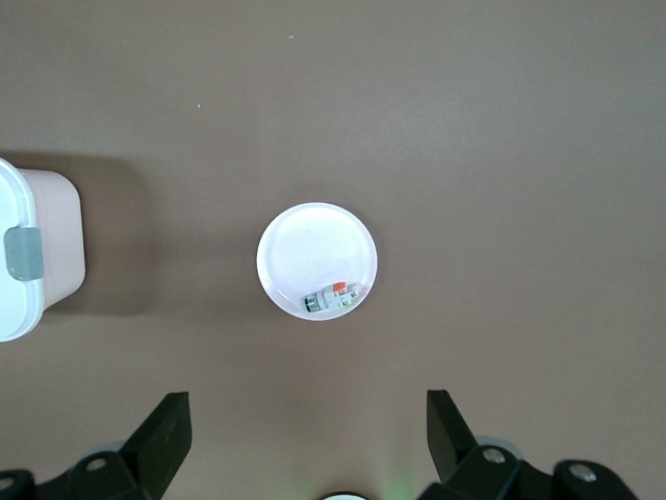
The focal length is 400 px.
### Camera-to-pixel (344, 403) range, in centimeters? Format: JSON
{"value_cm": 68.0}

### Does pixel (32, 468) lie farther from the camera than the pink plate at pixel (311, 250)? Format: JSON
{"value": true}

### How far back from the lens is pixel (598, 316), in centimeters? Format: JSON
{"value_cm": 63.8}

### Tell me the distance from the viewpoint to pixel (456, 155). Measure in centimeters. Format: JSON
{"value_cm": 59.8}

